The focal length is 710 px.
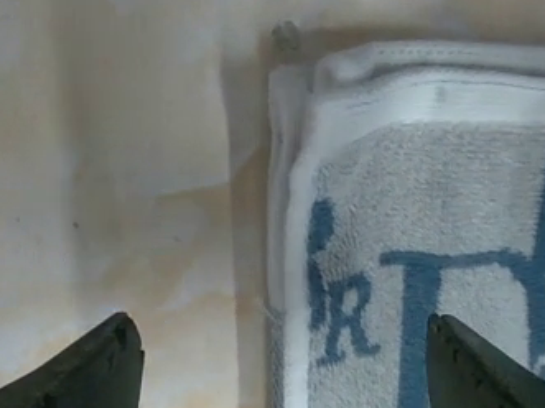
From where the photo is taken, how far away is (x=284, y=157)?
0.531 feet

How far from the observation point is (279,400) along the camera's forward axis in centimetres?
17.3

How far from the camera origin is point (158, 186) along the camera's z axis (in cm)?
16.2

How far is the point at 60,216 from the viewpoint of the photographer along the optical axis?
156 millimetres

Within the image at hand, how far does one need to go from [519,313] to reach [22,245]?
0.406 feet

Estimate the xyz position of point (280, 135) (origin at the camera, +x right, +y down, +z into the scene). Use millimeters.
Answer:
(2, -15, 164)

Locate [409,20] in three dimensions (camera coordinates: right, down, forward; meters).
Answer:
(0.032, -0.043, 0.169)

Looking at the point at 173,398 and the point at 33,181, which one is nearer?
the point at 33,181

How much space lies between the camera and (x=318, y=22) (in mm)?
162

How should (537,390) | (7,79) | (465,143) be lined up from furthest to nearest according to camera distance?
(465,143), (7,79), (537,390)

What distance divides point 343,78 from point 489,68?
0.118 ft

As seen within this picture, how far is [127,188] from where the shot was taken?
0.523 feet

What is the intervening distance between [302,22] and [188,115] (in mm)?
33

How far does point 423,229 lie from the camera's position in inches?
6.66

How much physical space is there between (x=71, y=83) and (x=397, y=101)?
69mm

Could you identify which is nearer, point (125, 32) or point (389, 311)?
point (125, 32)

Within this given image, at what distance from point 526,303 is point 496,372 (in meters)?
0.082

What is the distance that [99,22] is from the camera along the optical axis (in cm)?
14.8

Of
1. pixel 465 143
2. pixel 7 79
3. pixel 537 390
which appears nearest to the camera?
pixel 537 390

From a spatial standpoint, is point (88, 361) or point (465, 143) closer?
point (88, 361)

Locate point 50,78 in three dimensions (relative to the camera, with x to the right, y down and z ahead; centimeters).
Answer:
(-4.6, -2.6, 14.8)

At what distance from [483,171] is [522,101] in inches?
0.73

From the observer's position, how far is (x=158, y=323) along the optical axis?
0.560 feet
